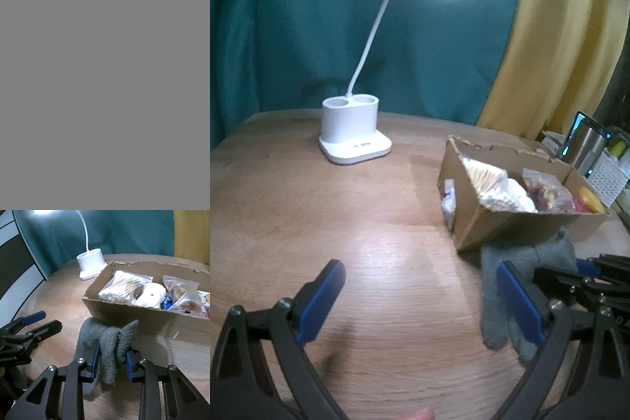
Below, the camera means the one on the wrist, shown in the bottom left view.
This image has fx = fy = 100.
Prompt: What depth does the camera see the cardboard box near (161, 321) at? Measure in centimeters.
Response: about 10.0cm

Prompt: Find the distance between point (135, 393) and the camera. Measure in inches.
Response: about 3.8in

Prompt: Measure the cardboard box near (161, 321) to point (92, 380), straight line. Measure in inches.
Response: about 3.7in

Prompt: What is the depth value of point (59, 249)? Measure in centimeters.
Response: about 47.2cm

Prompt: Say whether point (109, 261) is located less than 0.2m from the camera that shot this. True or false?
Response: false

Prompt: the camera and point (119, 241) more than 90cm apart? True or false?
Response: false

